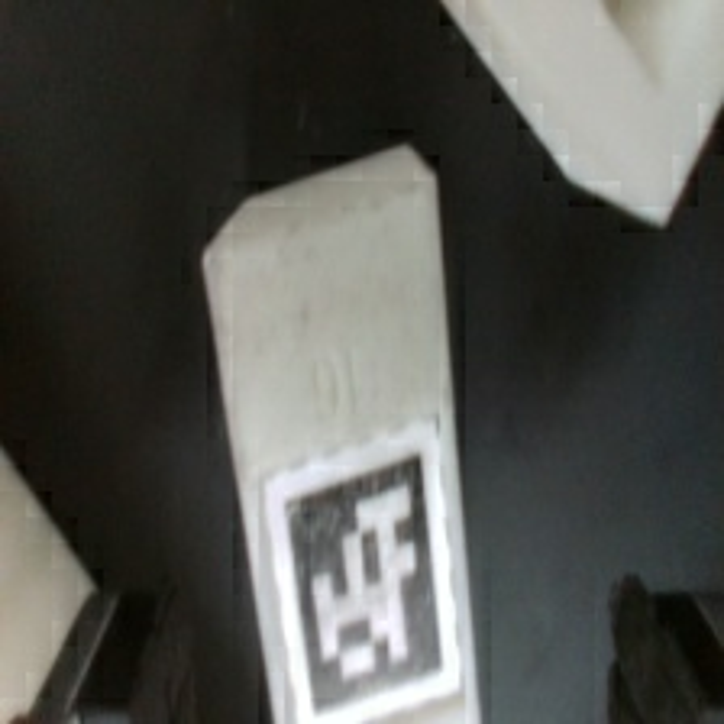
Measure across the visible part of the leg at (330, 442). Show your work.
Physical span ≈ 3.0 cm
Edge pixels: (234, 450), (454, 433)
Span in the image = √((454 - 234)² + (450 - 433)²) = 221 px
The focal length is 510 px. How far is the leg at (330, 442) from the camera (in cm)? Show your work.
Distance from the camera = focal length · physical span / span in the image = 510 · 3.0 / 221 = 6.9 cm
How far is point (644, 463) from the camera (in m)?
0.10
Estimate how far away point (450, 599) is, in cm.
7.3
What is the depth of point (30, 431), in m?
0.10
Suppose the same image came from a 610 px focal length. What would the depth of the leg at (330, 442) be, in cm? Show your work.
Distance from the camera = focal length · physical span / span in the image = 610 · 3.0 / 221 = 8.3 cm
